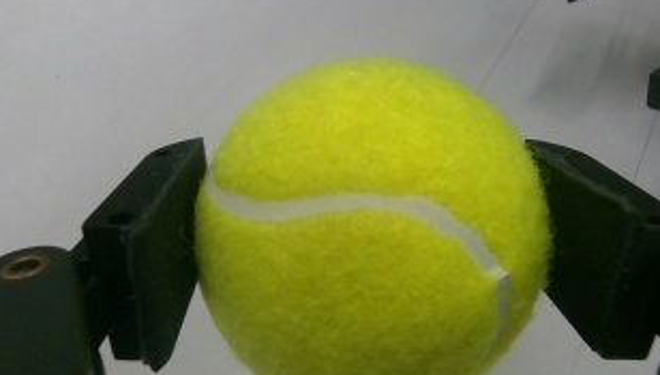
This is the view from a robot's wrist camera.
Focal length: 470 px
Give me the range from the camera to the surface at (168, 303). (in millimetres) 85 millimetres.
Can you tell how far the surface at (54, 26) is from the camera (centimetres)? 26.4 centimetres.
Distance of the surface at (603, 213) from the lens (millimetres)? 83 millimetres.
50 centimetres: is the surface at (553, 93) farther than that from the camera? No.
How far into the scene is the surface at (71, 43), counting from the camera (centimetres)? 25.8 centimetres.
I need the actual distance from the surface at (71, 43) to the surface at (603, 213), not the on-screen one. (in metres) 0.272 metres.
